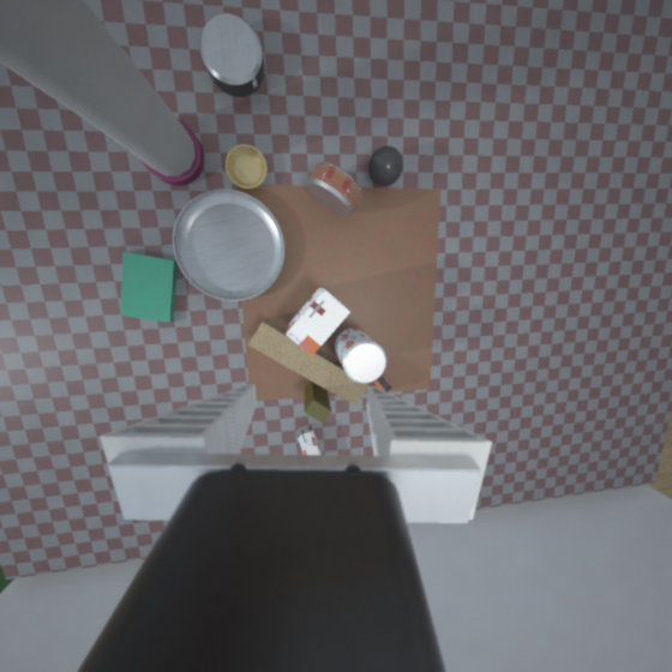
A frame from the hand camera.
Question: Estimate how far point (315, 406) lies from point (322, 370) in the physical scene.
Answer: 64 mm

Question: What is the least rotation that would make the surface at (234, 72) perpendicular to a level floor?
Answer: 89°

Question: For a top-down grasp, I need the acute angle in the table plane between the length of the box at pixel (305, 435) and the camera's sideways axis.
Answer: 75°

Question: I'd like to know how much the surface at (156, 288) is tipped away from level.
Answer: 0°

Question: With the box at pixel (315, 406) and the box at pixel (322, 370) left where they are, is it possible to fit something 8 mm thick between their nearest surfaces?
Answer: yes

